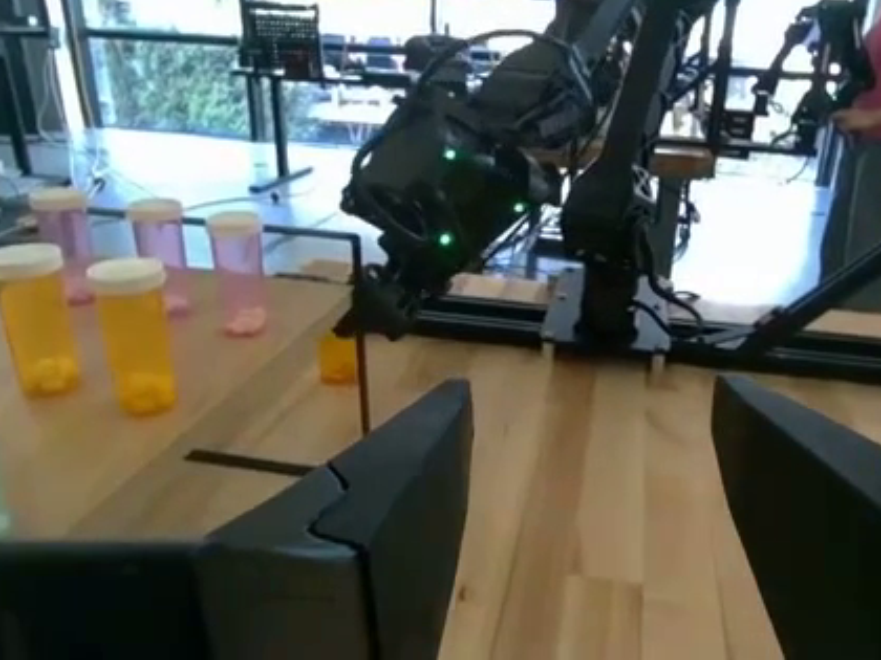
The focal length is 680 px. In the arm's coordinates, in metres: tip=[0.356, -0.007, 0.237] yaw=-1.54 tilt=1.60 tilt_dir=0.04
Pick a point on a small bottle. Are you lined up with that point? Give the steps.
Small bottle: at (22, 269)
Spot straight below the gripper: below the picture
Error right in the picture ≈ -0.208 m
Error up in the picture ≈ 0.154 m
Picture right, in the arm's axes = (cos(yaw), sin(yaw)) = (cos(-1.54), sin(-1.54)) = (0.031, -1.000)
Picture up, in the arm's axes = (-sin(yaw), cos(yaw)) = (1.000, 0.031)
Move = error right × picture right + error up × picture up = -0.208 × (0.031, -1.000) + 0.154 × (1.000, 0.031) = (0.148, 0.213) m
Target = tip + move = (0.356, -0.007) + (0.148, 0.213) = (0.504, 0.206) m
Length of the move = √(0.148² + 0.213²) = 0.259 m
Lined up (within 0.02 m)? 0.259 ≥ 0.02, so no
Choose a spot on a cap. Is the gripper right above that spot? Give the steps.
Cap: at (129, 275)
Spot straight below the gripper: below the picture
Error right in the picture ≈ -0.162 m
Error up in the picture ≈ 0.147 m
Picture right, in the arm's axes = (cos(yaw), sin(yaw)) = (cos(-1.54), sin(-1.54)) = (0.031, -1.000)
Picture up, in the arm's axes = (-sin(yaw), cos(yaw)) = (1.000, 0.031)
Move = error right × picture right + error up × picture up = -0.162 × (0.031, -1.000) + 0.147 × (1.000, 0.031) = (0.142, 0.167) m
Target = tip + move = (0.356, -0.007) + (0.142, 0.167) = (0.498, 0.160) m
Length of the move = √(0.142² + 0.167²) = 0.219 m
Lined up (within 0.02 m)? 0.219 ≥ 0.02, so no
